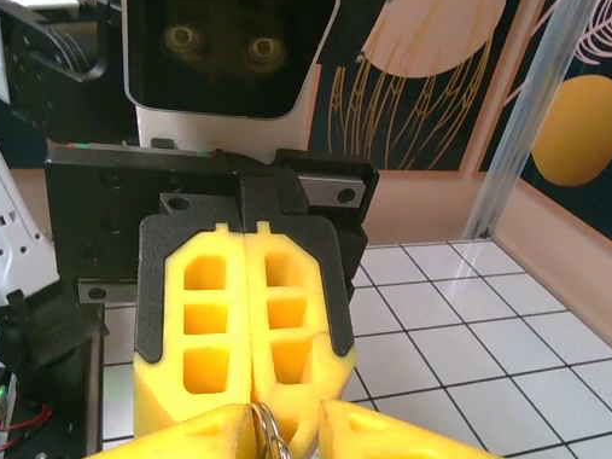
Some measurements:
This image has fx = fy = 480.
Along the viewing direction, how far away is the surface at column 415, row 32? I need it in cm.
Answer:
roughly 74.7 centimetres
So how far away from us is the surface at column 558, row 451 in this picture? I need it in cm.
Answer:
roughly 53.8 centimetres
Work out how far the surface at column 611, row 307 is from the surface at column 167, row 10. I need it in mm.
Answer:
roughly 842 millimetres
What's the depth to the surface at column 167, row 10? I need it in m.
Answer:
roughly 0.098 metres
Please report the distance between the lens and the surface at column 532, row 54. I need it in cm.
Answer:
roughly 82.7 centimetres
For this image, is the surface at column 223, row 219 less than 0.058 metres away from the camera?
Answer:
no
